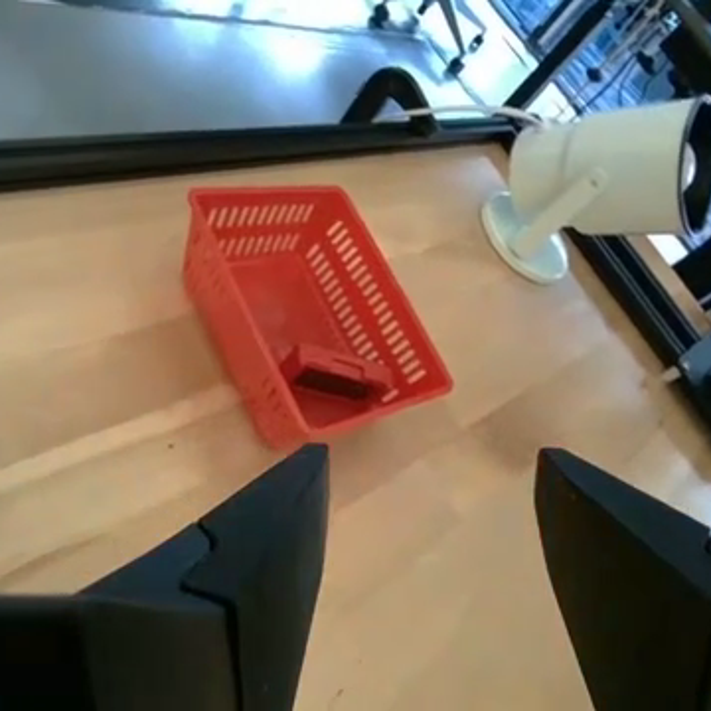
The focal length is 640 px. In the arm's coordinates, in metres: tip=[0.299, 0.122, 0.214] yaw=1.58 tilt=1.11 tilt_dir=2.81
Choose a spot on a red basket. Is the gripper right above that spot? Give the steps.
Red basket: at (311, 309)
Going straight down, the gripper lands at: (91, 687)
Offset right in the picture ≈ 0.077 m
Offset up in the picture ≈ 0.235 m
Picture right, in the arm's axes = (cos(yaw), sin(yaw)) = (cos(1.58), sin(1.58)) = (-0.009, 1.000)
Picture up, in the arm's axes = (-sin(yaw), cos(yaw)) = (-1.000, -0.009)
Move = offset right × picture right + offset up × picture up = 0.077 × (-0.009, 1.000) + 0.235 × (-1.000, -0.009) = (-0.236, 0.075) m
Goal = tip + move = (0.299, 0.122) + (-0.236, 0.075) = (0.063, 0.197) m
Length of the move = √((-0.236)² + 0.075²) = 0.248 m
Lined up (within 0.02 m)? 0.248 ≥ 0.02, so no
